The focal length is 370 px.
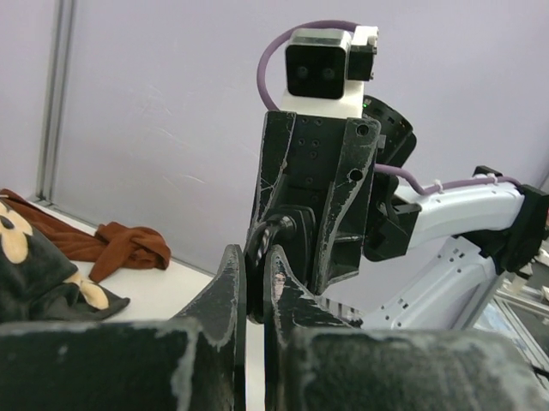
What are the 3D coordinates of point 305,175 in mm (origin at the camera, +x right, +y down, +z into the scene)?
(21, -20, 250)

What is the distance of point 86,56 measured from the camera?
2.581 feet

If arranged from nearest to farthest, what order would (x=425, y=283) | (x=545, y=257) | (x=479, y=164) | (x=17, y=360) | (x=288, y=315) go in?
1. (x=17, y=360)
2. (x=288, y=315)
3. (x=425, y=283)
4. (x=479, y=164)
5. (x=545, y=257)

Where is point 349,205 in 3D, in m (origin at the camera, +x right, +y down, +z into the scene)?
(0.041, 0.000, 0.207)

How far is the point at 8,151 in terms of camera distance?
0.76 metres

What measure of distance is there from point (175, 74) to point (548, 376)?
3.524 feet

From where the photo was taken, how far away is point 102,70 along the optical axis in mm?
789

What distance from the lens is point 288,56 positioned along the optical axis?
0.25 meters

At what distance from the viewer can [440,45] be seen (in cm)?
66.0

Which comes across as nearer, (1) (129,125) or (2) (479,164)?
(2) (479,164)

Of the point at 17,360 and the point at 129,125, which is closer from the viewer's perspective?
the point at 17,360

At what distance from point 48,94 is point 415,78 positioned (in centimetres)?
76.9

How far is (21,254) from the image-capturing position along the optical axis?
0.49 meters

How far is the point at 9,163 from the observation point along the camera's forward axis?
0.77 meters

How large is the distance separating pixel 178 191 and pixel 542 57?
2.410ft

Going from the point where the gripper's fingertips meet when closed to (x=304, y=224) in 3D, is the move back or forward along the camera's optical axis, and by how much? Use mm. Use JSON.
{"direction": "forward", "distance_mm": 37}

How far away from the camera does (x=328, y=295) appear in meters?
0.86

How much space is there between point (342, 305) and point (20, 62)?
84.3 centimetres

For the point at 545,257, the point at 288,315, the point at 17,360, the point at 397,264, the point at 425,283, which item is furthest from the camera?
the point at 545,257

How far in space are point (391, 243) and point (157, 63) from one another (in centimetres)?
63.6

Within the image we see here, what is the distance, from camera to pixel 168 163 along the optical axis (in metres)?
0.82

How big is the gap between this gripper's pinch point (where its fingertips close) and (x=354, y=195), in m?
0.09

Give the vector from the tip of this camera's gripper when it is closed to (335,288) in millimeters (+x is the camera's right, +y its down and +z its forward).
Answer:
(145, 171, 698)

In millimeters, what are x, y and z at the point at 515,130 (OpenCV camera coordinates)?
(433, -135, 677)

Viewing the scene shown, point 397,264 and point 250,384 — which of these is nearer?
point 250,384

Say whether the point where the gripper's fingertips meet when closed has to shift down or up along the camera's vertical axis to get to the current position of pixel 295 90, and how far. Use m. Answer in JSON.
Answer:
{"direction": "up", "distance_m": 0.101}

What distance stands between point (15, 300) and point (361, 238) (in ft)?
1.61
